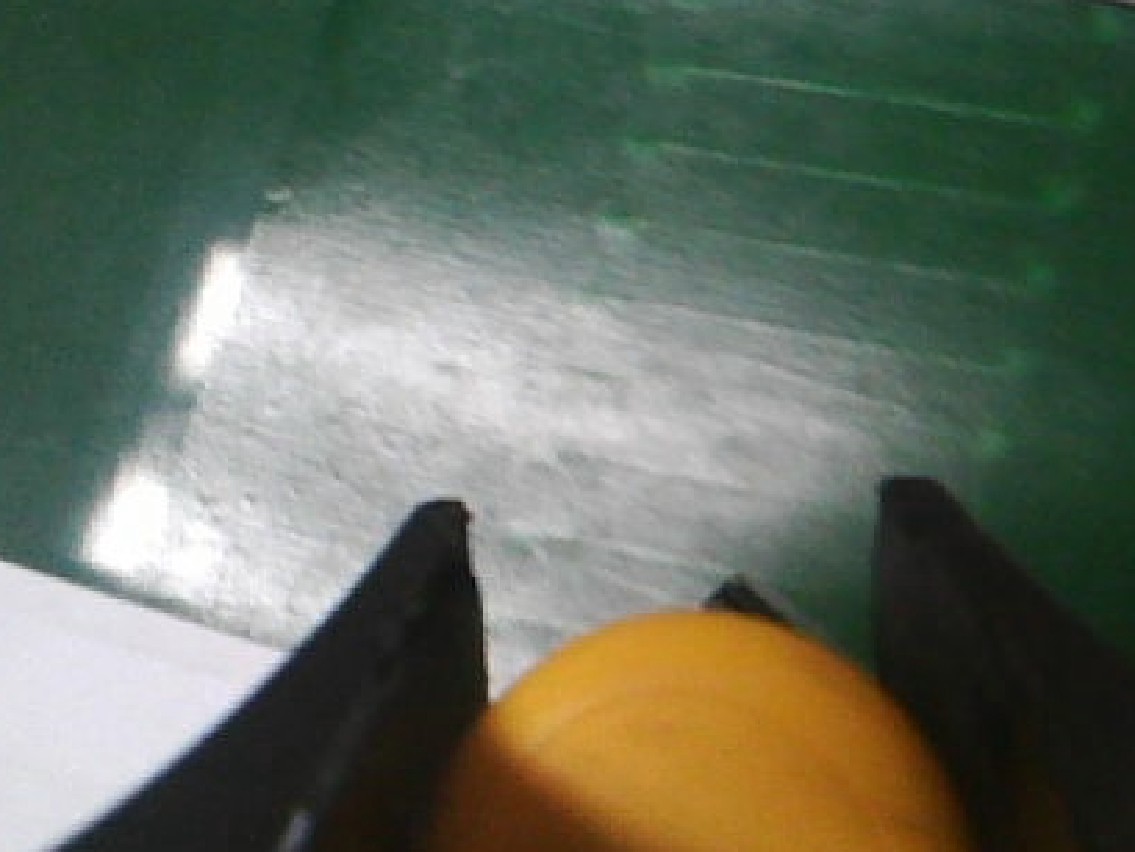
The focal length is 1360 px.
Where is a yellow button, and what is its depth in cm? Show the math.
Location: (692, 764)
Edge pixels: (453, 767), (936, 767)
Size in the image = 936 - 453 = 483 px
Physical size ≈ 3.3 cm
Distance = focal length · physical size / size in the image = 1360 · 3.3 / 483 = 9.3 cm
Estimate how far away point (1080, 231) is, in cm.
23.0
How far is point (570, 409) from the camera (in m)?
0.24
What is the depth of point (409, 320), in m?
0.25
